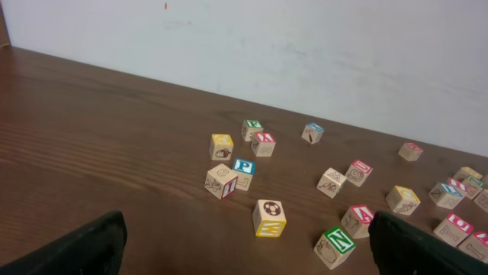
Longest side of the blue-lettered cube @ <245, 166> — how long? Answer in millimeters.
=> About 41 mm
Determine the physical width of the blue-lettered cube @ <245, 166>. Answer in millimeters.
=> About 25 mm
need distance the pale yellow-faced cube @ <402, 198> to the blue-lettered cube @ <245, 166>
Answer in millimeters.
=> About 243 mm
